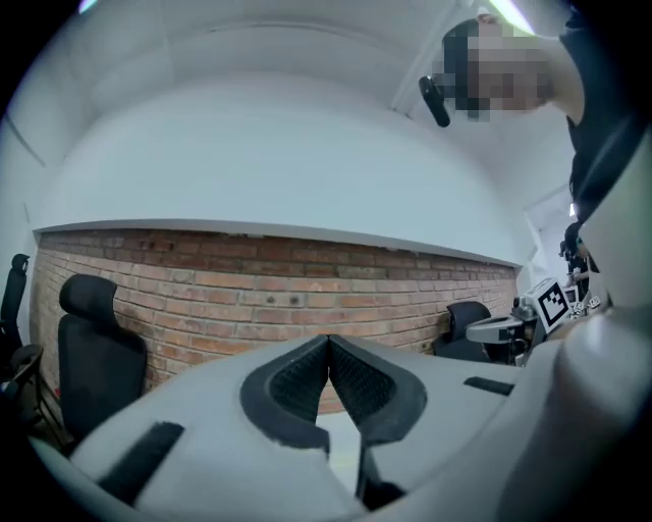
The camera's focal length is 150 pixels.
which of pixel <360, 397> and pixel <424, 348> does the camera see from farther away pixel <424, 348>
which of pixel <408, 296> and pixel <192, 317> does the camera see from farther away pixel <408, 296>
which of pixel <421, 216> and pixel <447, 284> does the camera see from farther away pixel <447, 284>
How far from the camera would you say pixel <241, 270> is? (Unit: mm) 527
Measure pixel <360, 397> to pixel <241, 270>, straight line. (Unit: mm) 567
